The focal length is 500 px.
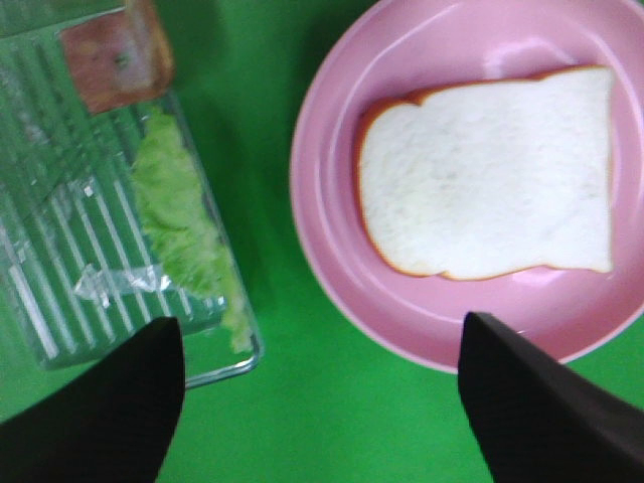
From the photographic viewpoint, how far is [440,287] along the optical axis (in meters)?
0.282

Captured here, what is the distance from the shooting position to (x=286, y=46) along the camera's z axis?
25.3 centimetres

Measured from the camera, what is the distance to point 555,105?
0.242 metres

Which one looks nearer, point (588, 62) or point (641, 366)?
point (588, 62)

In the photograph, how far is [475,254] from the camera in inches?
10.12

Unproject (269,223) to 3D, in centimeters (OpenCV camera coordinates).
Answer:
(-2.8, 0.2, 27.0)

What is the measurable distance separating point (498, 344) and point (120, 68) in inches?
8.64

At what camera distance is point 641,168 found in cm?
26.4

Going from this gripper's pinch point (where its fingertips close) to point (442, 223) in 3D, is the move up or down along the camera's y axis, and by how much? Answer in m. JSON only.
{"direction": "up", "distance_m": 0.030}

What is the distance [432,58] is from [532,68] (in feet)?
0.164

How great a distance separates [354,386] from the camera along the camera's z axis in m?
0.294

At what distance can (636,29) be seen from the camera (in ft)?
0.780

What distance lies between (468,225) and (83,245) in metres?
0.200

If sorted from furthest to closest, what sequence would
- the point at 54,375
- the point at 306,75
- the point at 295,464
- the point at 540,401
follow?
the point at 295,464
the point at 54,375
the point at 306,75
the point at 540,401

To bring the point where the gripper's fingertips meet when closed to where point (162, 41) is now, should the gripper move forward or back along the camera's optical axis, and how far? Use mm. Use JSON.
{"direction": "forward", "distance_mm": 43}

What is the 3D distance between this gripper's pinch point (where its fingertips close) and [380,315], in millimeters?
149

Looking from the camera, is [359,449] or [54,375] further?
[359,449]

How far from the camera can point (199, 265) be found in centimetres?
26.5

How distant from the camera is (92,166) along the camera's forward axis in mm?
255

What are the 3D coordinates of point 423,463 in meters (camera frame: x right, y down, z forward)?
(0.064, 0.150, 0.309)

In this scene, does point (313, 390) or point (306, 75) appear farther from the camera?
point (313, 390)

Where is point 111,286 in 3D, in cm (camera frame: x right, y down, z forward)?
(-11.2, 3.6, 26.8)

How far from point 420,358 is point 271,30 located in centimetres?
18.4

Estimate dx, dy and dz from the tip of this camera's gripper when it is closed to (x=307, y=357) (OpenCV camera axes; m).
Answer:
(-0.007, 0.048, 0.167)

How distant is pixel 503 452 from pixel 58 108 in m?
0.245

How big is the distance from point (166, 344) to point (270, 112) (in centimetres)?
17.3

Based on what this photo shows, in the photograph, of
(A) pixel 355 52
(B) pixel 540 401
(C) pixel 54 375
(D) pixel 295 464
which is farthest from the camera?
(D) pixel 295 464
